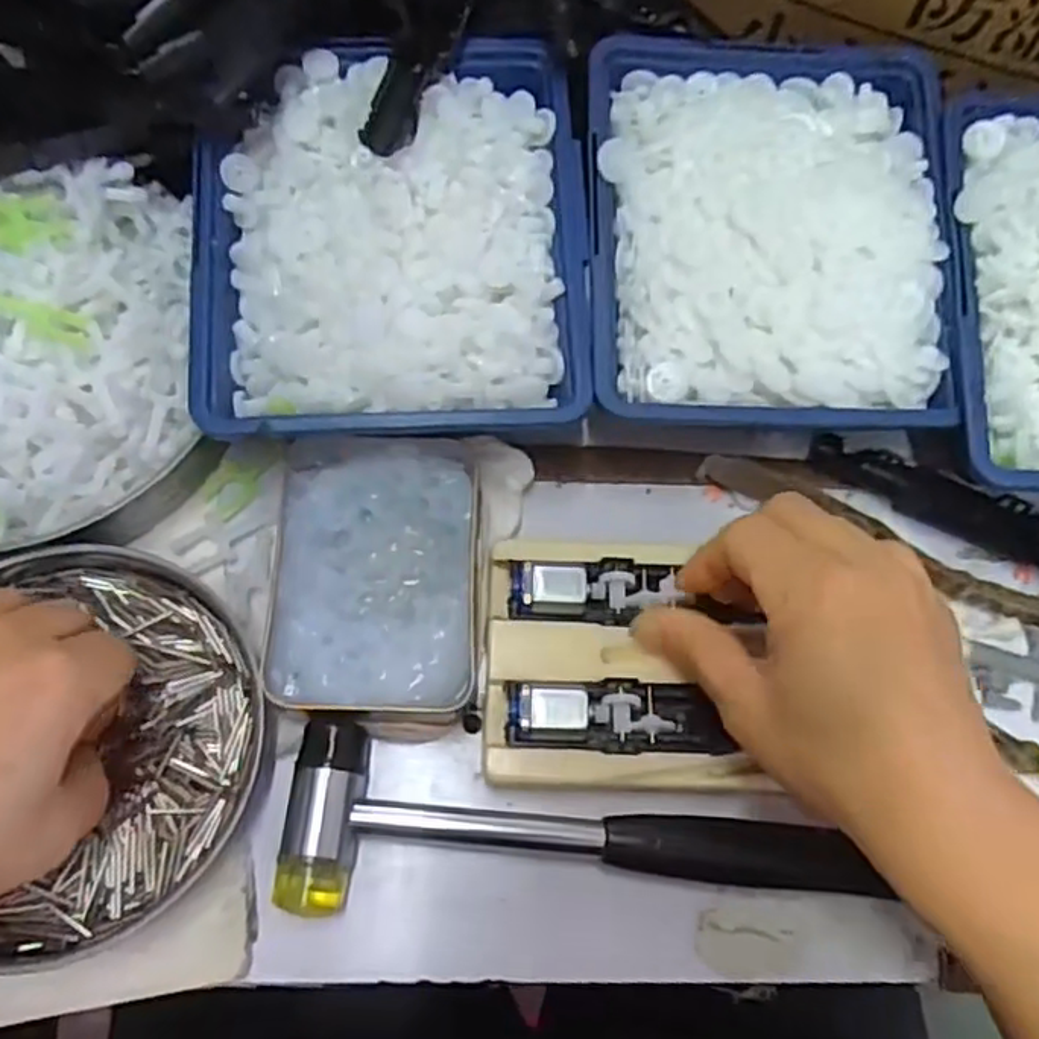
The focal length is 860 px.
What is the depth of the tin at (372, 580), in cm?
32.6
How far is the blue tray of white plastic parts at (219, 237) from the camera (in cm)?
33.0
